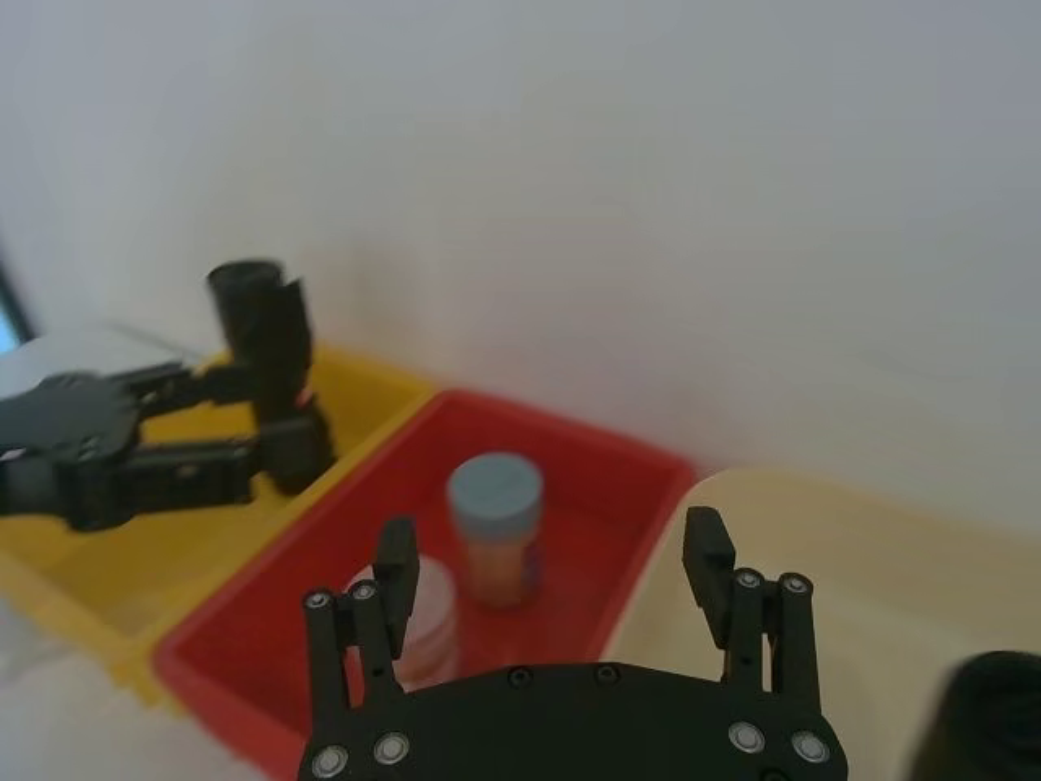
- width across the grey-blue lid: 5.0 cm
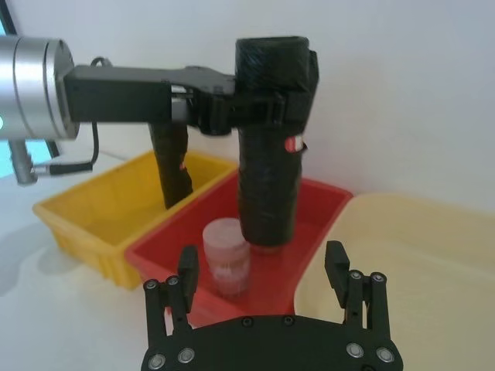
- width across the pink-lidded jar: 4.4 cm
